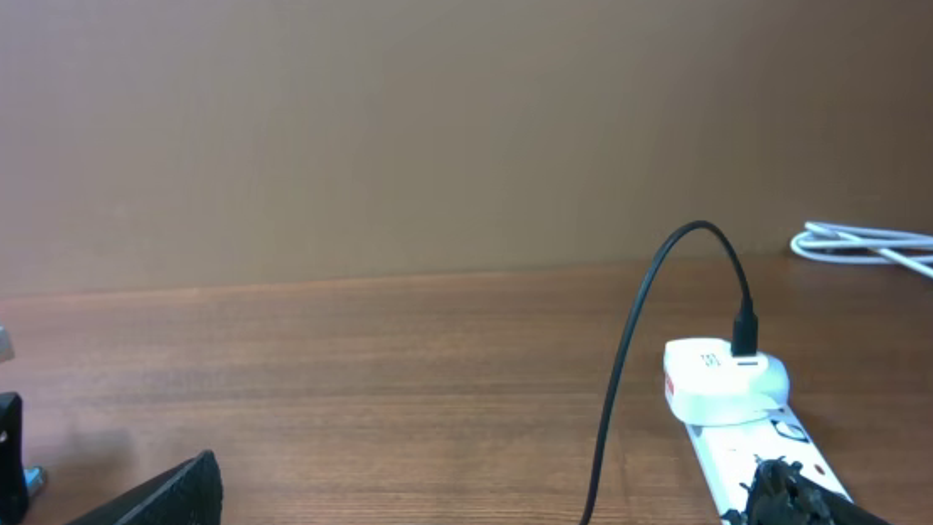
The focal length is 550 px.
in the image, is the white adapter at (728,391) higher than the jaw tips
Yes.
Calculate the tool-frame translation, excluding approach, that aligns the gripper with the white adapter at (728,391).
It's 14.3cm to the right and 12.0cm down in the gripper's frame.
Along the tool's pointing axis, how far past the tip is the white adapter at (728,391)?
19.8cm from the fingertips.
